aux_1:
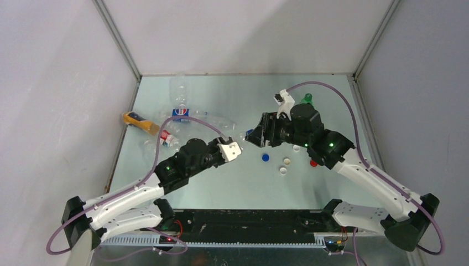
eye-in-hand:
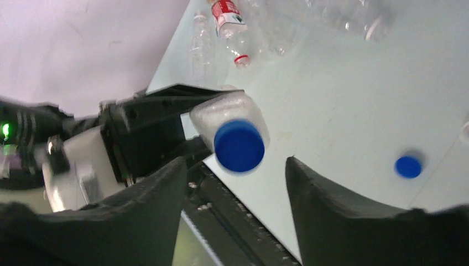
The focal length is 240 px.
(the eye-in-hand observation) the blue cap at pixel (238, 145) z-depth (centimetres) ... 14
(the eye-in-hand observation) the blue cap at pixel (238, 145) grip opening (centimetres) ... 3
